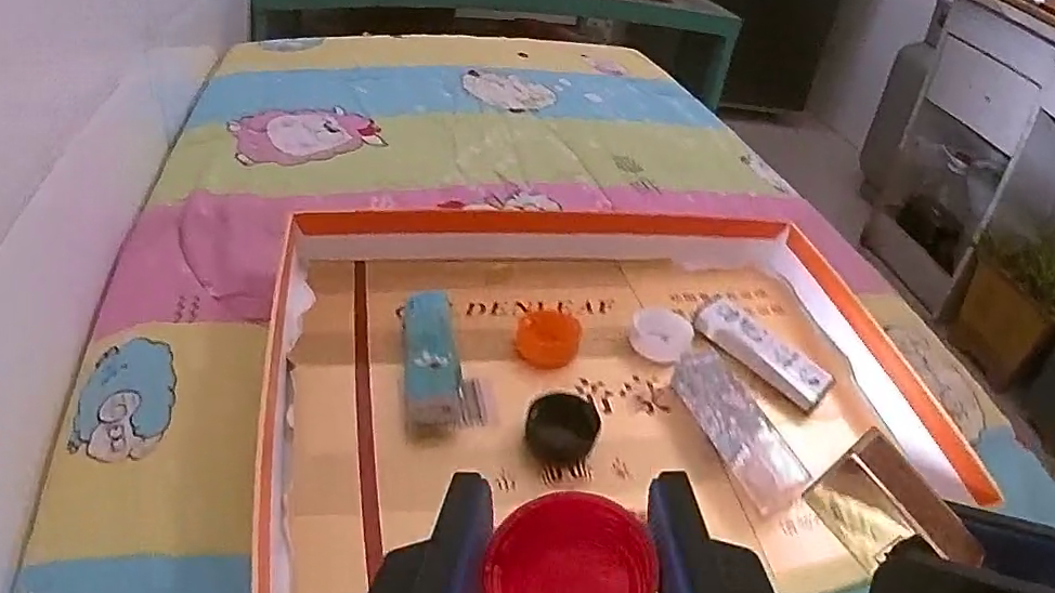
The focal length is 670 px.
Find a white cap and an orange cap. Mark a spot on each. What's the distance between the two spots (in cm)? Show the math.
White cap: at (662, 332), depth ~ 32.4 cm
Orange cap: at (547, 338), depth ~ 31.0 cm
Difference in the image plane ~ 5.6 cm
Depth difference = 32.4 - 31.0 = 1.4 cm
Total distance = sqrt(difference in the image plane**2 + depth difference**2) = sqrt(5.6**2 + 1.4**2) = 5.8 cm
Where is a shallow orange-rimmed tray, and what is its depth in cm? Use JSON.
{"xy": [366, 489], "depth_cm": 23.6}
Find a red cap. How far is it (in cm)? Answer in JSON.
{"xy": [571, 567], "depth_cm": 10.8}
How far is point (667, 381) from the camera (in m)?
0.312
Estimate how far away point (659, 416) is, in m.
0.295
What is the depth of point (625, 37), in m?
2.370
